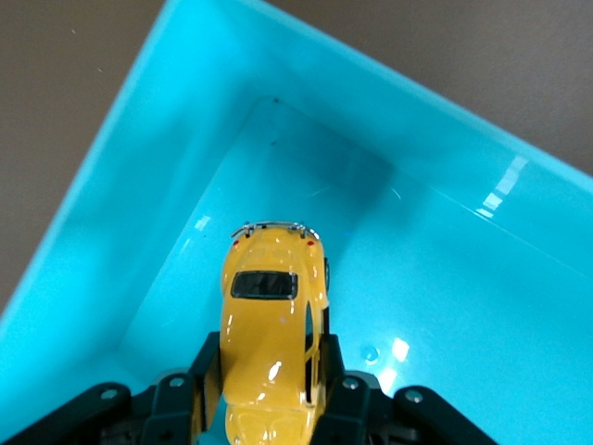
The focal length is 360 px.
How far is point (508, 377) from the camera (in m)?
0.213
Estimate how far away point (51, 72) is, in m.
0.267
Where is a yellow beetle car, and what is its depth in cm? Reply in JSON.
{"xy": [274, 322], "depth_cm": 13.8}
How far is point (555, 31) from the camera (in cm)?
20.9
